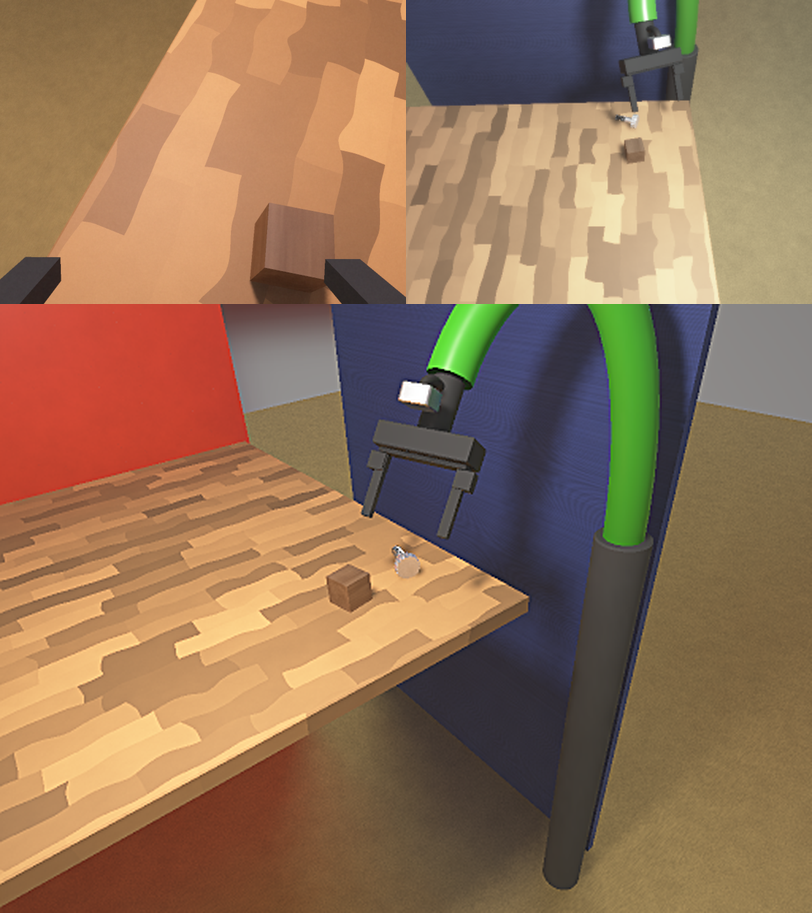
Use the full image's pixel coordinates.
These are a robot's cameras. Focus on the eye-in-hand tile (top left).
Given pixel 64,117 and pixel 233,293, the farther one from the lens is pixel 64,117.
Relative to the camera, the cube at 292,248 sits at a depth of 226 millimeters.
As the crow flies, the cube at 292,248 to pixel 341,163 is 121 millimeters.
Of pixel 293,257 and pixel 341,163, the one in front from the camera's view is pixel 293,257.
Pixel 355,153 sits 322 millimeters from the camera.
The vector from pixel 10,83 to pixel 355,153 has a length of 1557 millimeters.
